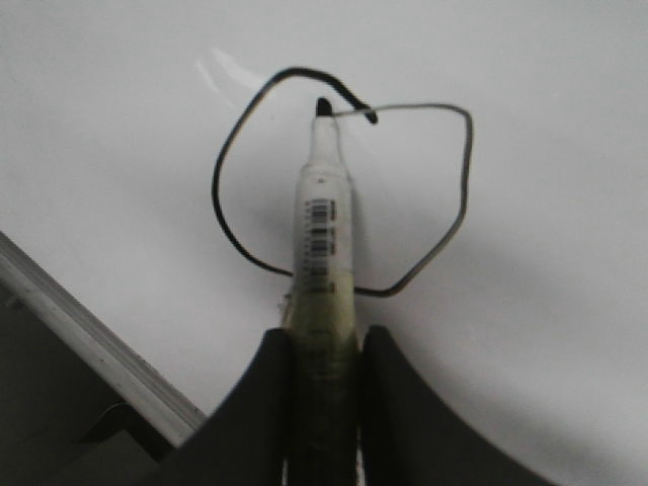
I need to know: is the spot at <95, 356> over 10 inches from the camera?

No

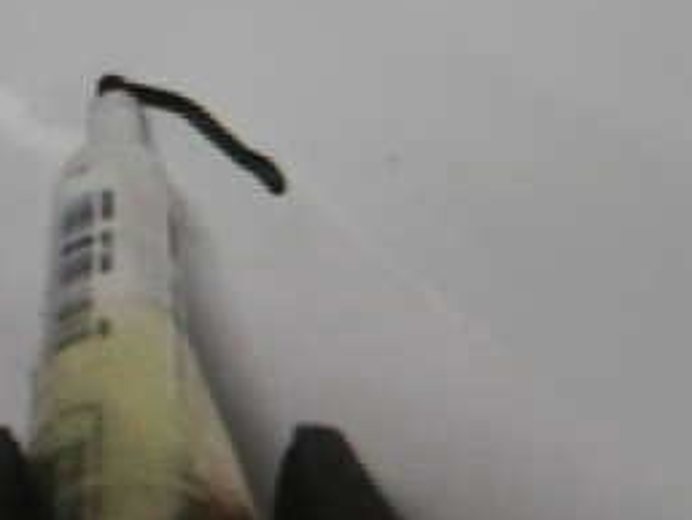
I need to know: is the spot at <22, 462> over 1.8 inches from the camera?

Yes

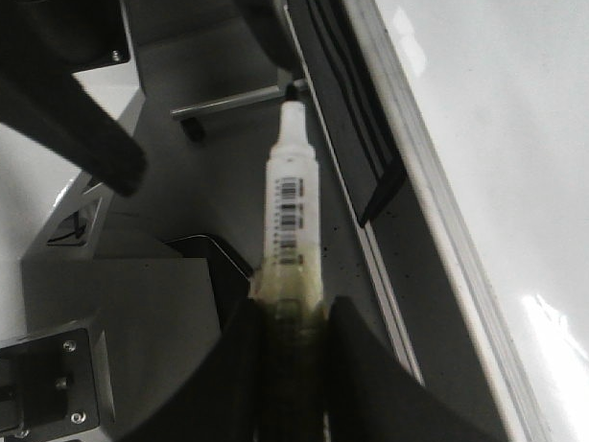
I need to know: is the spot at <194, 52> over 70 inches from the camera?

No

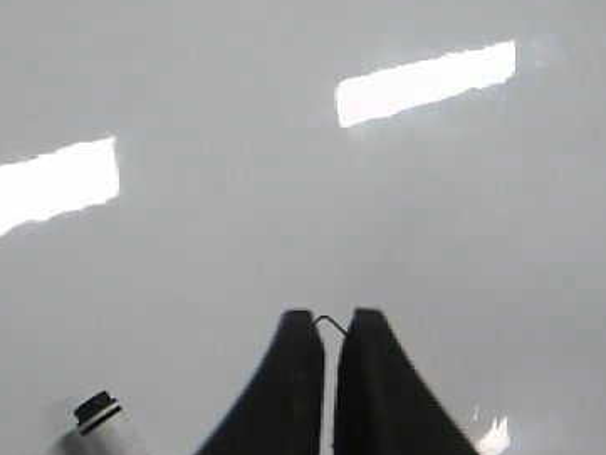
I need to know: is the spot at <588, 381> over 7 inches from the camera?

Yes

